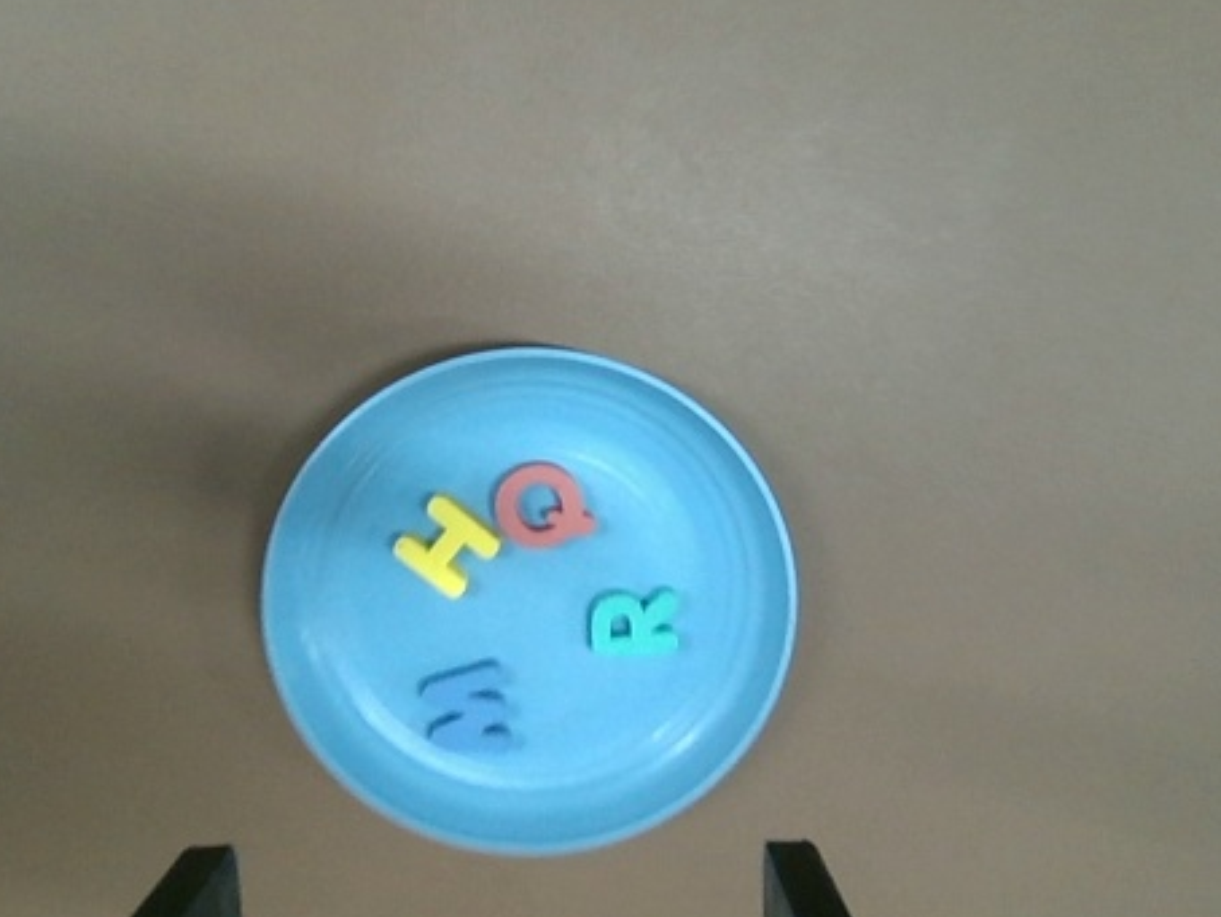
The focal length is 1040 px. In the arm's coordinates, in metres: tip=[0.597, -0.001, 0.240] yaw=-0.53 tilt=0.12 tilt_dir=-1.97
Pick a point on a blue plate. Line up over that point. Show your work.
Blue plate: at (531, 590)
Spot straight below the gripper: (525, 503)
Gap right in the picture ~ 0.001 m
Gap up in the picture ~ -0.034 m
Picture right, in the arm's axes = (cos(yaw), sin(yaw)) = (cos(-0.53), sin(-0.53)) = (0.863, -0.506)
Picture up, in the arm's axes = (-sin(yaw), cos(yaw)) = (0.506, 0.863)
Move = gap right * picture right + gap up * picture up = 0.001 * (0.863, -0.506) + (-0.034) * (0.506, 0.863) = (-0.016, -0.030) m
Goal = tip + move = (0.597, -0.001) + (-0.016, -0.030) = (0.581, -0.031) m
Length of the move = sqrt((-0.016)**2 + (-0.030)**2) = 0.034 m
Lined up before moving (within 0.02 m)? 0.034 >= 0.02, so no
